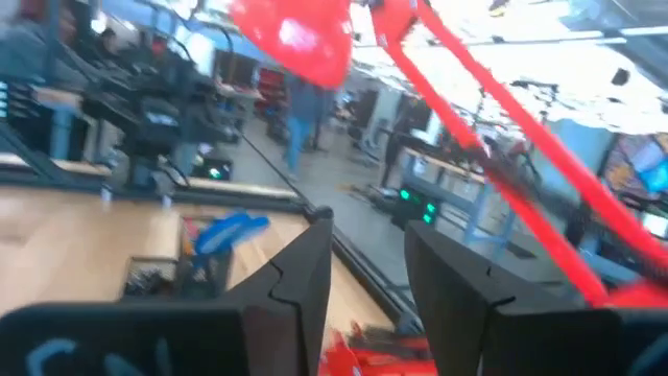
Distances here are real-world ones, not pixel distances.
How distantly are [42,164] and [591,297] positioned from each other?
0.82 metres

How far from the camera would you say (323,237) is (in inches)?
3.60

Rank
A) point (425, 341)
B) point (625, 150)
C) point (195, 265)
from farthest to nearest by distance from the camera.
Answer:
point (625, 150), point (195, 265), point (425, 341)

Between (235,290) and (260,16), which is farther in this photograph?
(260,16)

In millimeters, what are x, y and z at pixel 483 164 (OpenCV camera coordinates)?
(98, -15, 219)

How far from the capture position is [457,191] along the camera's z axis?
4.08m

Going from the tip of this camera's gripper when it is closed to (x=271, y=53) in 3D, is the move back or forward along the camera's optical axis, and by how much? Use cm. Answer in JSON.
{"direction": "forward", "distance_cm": 18.6}

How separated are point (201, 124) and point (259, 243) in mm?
242

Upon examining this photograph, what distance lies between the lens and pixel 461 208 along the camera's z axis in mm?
4011

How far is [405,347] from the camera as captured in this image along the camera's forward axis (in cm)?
27.0

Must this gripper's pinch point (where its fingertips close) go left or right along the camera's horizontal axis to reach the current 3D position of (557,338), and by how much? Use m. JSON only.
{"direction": "right", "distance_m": 0.019}

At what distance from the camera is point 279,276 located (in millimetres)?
68

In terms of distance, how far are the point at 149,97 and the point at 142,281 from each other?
36.4 centimetres

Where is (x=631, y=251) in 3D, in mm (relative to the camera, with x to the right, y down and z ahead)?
(162, 35, 180)

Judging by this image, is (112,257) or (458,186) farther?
(458,186)

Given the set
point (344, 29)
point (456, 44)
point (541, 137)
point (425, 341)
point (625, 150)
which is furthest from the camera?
point (625, 150)

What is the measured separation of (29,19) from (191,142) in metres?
2.10

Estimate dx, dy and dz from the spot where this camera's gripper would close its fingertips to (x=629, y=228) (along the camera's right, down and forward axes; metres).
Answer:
(0.151, 0.004, 0.072)

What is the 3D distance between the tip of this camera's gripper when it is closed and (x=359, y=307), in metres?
0.44

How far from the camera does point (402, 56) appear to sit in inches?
10.12

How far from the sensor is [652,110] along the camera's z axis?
3.64 metres

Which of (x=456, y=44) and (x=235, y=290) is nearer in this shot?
(x=235, y=290)

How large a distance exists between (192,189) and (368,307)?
503 millimetres

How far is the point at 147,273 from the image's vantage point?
40.5cm

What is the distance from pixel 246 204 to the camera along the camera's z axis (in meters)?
0.81

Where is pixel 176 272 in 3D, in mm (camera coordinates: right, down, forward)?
(-179, 97, 384)

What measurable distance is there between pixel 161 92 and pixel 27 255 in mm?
328
